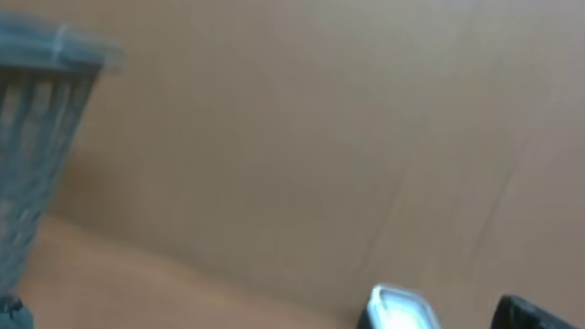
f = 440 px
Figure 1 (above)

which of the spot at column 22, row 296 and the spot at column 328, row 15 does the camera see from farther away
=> The spot at column 328, row 15.
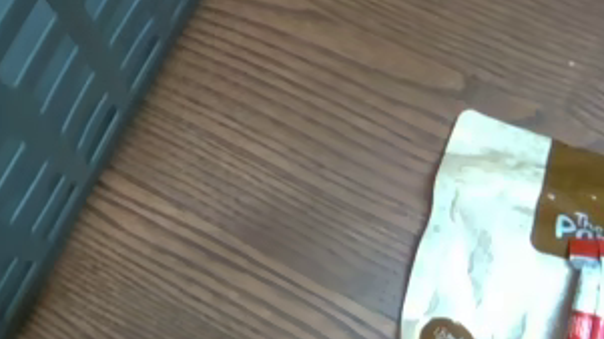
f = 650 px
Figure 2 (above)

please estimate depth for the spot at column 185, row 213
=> Approximately 310mm.
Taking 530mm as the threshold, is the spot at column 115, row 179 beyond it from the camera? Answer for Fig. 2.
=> No.
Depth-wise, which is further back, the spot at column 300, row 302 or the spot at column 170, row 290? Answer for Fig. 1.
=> The spot at column 300, row 302.
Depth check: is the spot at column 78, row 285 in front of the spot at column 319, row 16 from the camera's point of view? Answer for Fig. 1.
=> Yes.
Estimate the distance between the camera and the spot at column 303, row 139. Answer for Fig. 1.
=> Approximately 618mm.
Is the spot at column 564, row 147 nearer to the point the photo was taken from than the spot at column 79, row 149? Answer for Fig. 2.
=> No.
